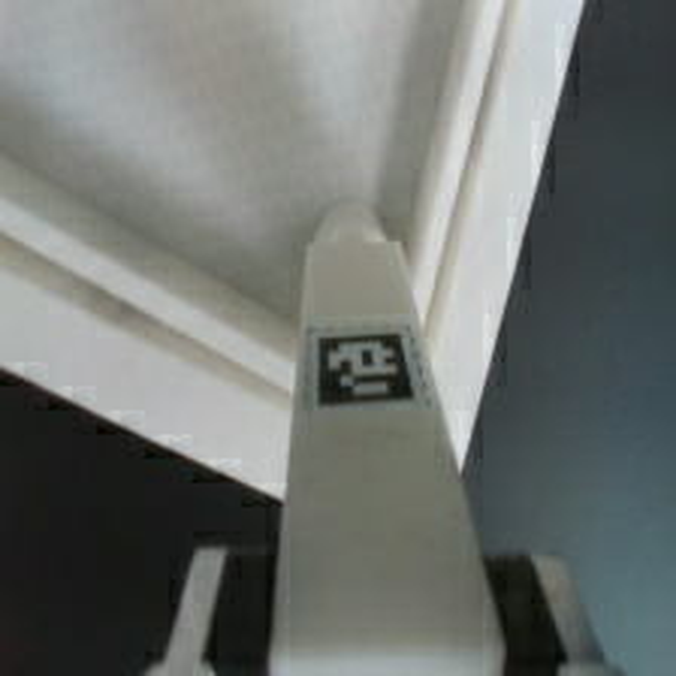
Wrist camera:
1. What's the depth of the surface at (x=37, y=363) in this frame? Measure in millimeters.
Roughly 166 millimeters
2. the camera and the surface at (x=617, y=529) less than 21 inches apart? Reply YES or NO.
YES
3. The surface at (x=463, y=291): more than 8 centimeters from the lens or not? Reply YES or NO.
YES
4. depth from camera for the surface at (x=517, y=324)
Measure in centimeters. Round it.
Roughly 20 centimeters
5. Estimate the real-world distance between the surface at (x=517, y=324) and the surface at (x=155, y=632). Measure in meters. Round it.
Roughly 0.18 meters
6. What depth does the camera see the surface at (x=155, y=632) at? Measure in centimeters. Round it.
Roughly 22 centimeters
